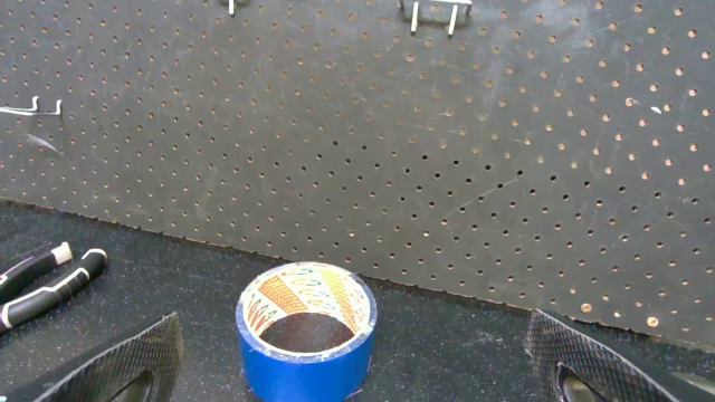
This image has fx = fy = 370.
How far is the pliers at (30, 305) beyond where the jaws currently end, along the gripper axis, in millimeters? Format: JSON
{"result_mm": 126}
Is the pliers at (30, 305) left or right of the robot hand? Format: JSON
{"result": "left"}
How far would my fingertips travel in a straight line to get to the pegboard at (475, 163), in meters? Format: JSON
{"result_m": 0.236}
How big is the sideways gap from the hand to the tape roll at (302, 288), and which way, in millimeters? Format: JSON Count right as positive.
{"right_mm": -44}
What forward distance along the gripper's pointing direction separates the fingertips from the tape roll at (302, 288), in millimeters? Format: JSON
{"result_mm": 143}
